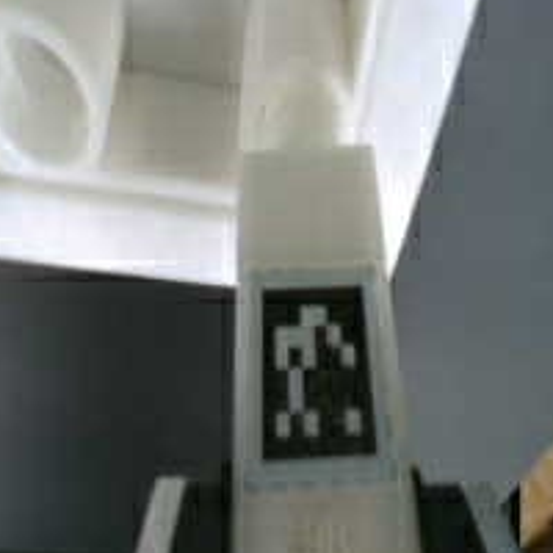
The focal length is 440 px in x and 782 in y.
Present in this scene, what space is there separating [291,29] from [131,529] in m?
0.31

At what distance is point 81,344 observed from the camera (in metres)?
0.22

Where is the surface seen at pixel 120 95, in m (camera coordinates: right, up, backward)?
(-0.049, 0.032, -0.138)

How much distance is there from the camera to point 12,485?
311 mm

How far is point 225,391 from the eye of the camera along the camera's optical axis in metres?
0.24

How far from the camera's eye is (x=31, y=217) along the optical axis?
0.445 ft

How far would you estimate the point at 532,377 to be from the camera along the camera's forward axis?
236mm

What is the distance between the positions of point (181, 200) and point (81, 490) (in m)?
0.23

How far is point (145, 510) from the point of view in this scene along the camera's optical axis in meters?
0.33

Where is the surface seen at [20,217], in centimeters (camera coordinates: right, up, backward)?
(-7.7, 1.0, -13.6)

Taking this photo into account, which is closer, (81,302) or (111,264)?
(111,264)

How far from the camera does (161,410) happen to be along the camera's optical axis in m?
0.26

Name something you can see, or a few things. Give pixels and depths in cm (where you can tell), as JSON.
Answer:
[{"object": "leg", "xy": [316, 305]}, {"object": "round socket", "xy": [48, 98], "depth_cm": 13.0}]

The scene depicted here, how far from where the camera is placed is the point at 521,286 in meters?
0.20

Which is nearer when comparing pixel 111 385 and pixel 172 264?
pixel 172 264

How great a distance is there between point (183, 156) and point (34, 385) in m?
0.16

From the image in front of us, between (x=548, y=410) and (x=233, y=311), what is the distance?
0.624 feet

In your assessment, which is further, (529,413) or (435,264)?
(529,413)
